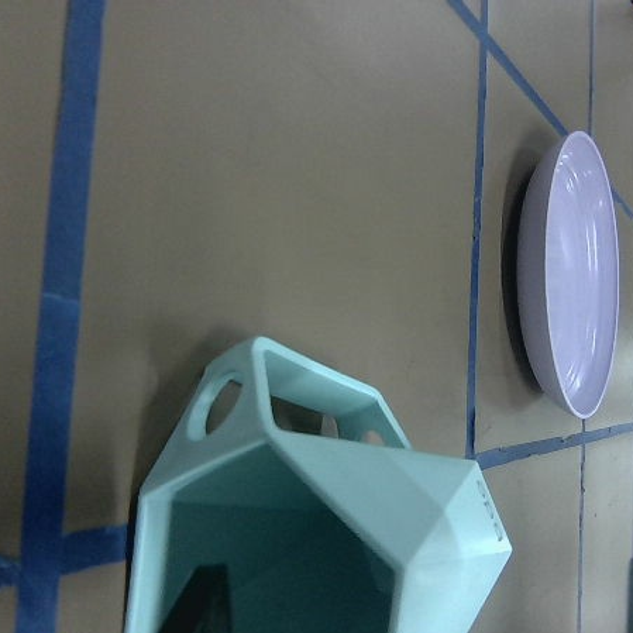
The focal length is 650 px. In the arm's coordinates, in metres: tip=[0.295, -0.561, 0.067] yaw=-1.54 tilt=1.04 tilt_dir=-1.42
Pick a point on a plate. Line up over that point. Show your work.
Plate: at (570, 233)
Spot straight below the gripper: (425, 575)
Offset right in the picture ~ 0.361 m
Offset up in the picture ~ 0.133 m
Picture right, in the arm's axes = (cos(yaw), sin(yaw)) = (cos(-1.54), sin(-1.54)) = (0.031, -1.000)
Picture up, in the arm's axes = (-sin(yaw), cos(yaw)) = (1.000, 0.031)
Move = offset right * picture right + offset up * picture up = 0.361 * (0.031, -1.000) + 0.133 * (1.000, 0.031) = (0.144, -0.357) m
Target = tip + move = (0.295, -0.561) + (0.144, -0.357) = (0.439, -0.918) m
Length of the move = sqrt(0.144**2 + (-0.357)**2) = 0.385 m
Already lined up (within 0.02 m)? 0.385 >= 0.02, so no
